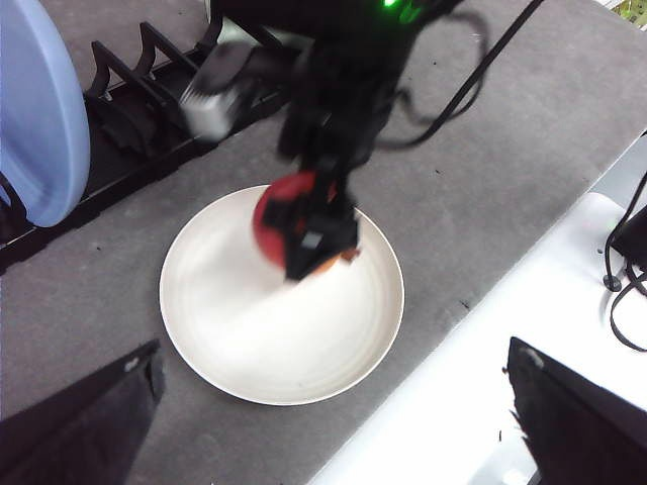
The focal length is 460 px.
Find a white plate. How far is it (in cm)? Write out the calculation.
Location: (275, 341)
Edges: (163, 270), (397, 330)
Span in pixels = √((397 − 163)² + (330 − 270)²) = 242 px
True span ≈ 19.8 cm
Depth = focal length × true span ÷ span in pixels = 460 × 19.8 ÷ 242 = 37.6 cm
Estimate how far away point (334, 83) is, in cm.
24.4
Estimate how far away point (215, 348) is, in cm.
36.5
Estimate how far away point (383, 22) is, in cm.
21.3
